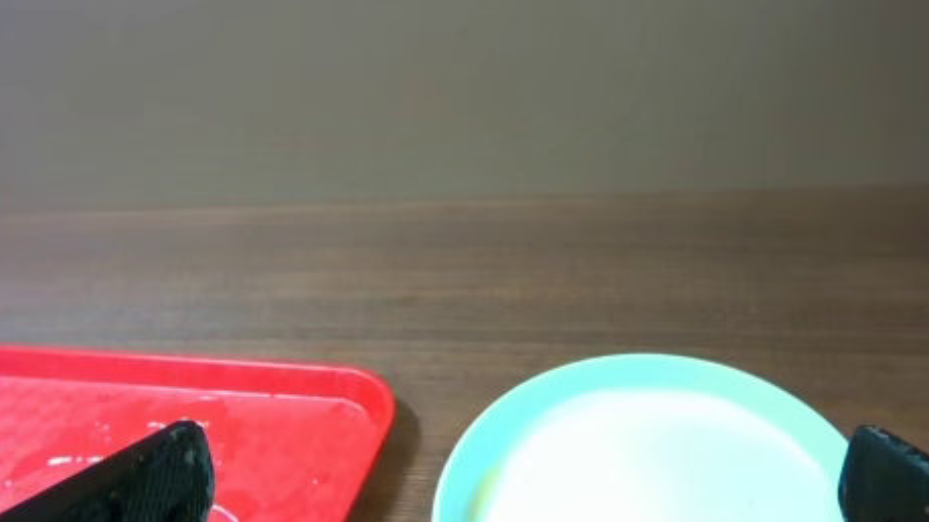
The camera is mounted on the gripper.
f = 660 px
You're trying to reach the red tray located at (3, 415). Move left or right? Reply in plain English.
From the hand's current position, the red tray located at (3, 415) is to the left.

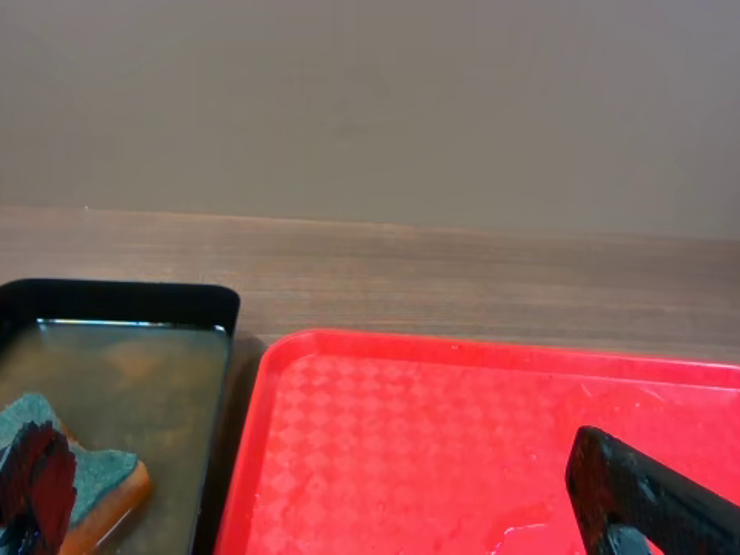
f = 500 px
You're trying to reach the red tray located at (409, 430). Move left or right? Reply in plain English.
From the hand's current position, the red tray located at (409, 430) is to the right.

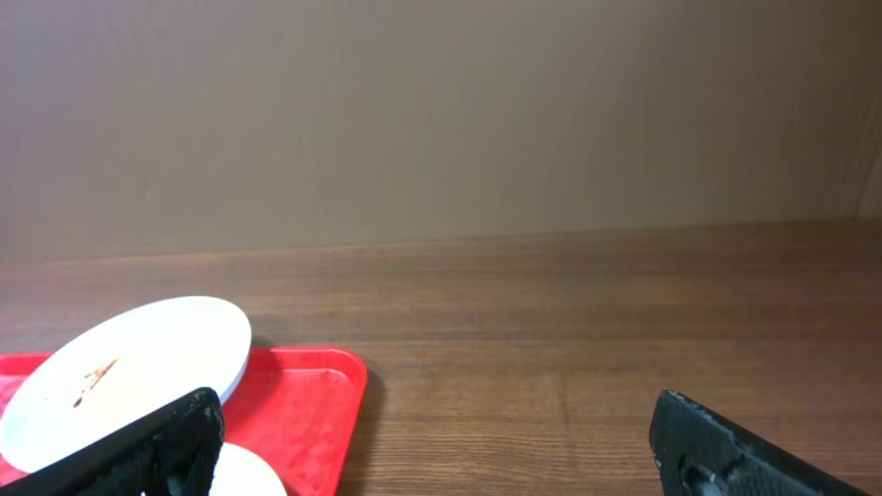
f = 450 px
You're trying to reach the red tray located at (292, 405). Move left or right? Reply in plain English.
From the hand's current position, the red tray located at (292, 405) is to the left.

